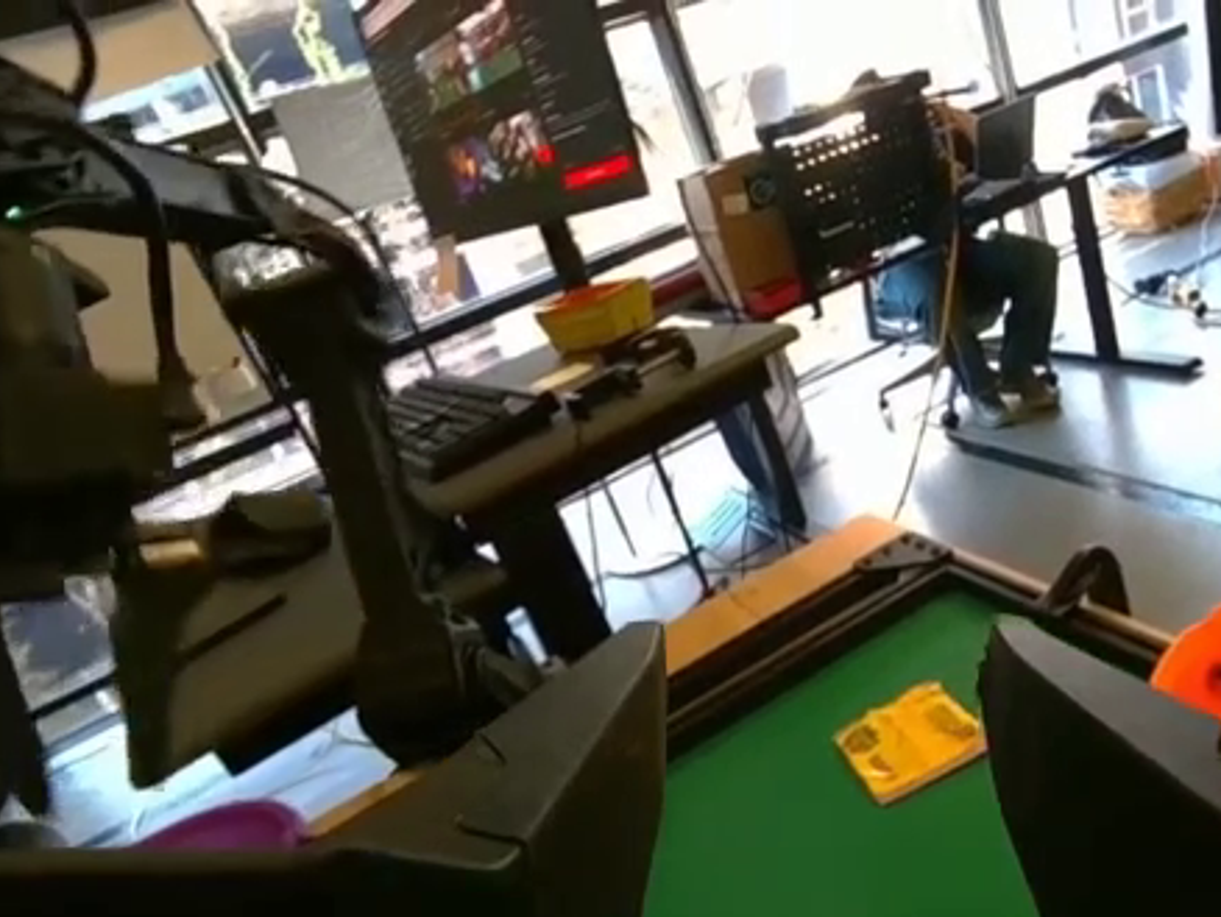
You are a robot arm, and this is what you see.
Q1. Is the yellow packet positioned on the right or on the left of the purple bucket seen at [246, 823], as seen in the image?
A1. Right

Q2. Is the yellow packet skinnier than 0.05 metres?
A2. Nope

